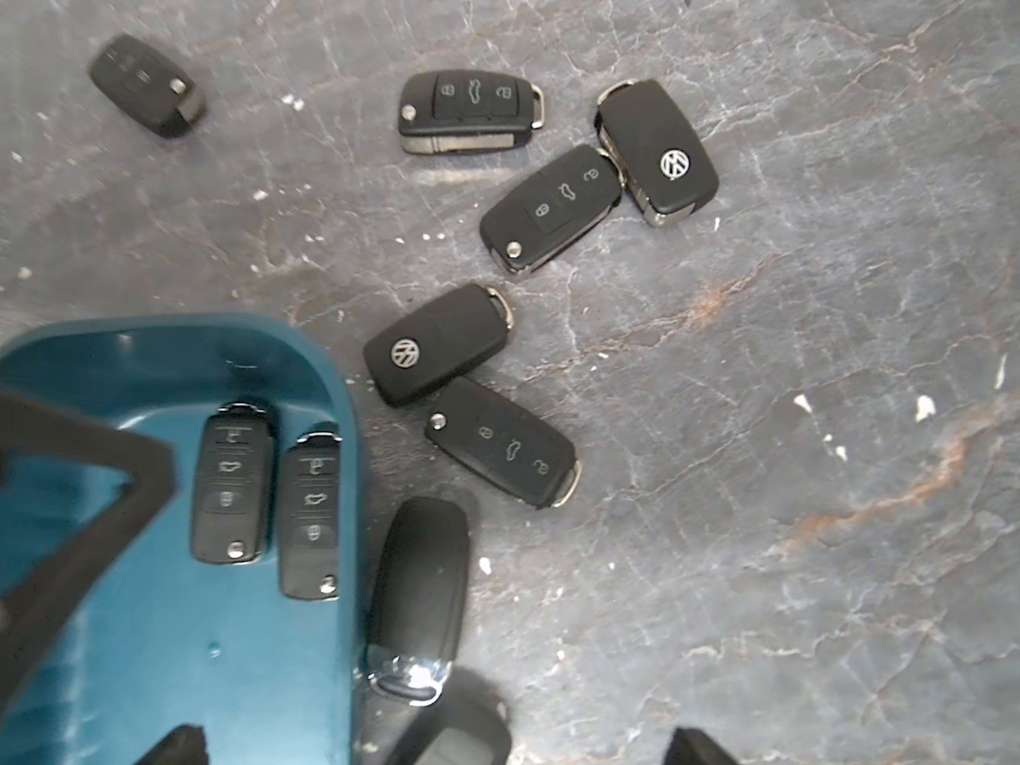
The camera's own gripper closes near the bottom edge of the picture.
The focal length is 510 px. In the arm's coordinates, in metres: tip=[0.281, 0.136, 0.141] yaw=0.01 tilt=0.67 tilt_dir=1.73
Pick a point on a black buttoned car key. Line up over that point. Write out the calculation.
Black buttoned car key: pixel (554, 206)
Spot straight below the gripper: (482, 647)
Error right in the picture ~ 0.036 m
Error up in the picture ~ 0.181 m
Picture right, in the arm's axes = (cos(yaw), sin(yaw)) = (cos(0.01), sin(0.01)) = (1.000, 0.010)
Picture up, in the arm's axes = (-sin(yaw), cos(yaw)) = (-0.010, 1.000)
Move = error right * picture right + error up * picture up = 0.036 * (1.000, 0.010) + 0.181 * (-0.010, 1.000) = (0.034, 0.181) m
Goal = tip + move = (0.281, 0.136) + (0.034, 0.181) = (0.315, 0.317) m
Length of the move = sqrt(0.034**2 + 0.181**2) = 0.184 m
Lined up already (within 0.02 m)? 0.184 >= 0.02, so no
